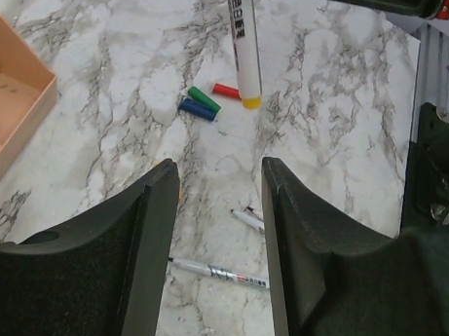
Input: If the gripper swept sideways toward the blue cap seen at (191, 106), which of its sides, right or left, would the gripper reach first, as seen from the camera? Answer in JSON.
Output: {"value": "right"}
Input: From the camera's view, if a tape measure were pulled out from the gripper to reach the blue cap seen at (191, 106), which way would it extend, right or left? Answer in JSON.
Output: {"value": "left"}
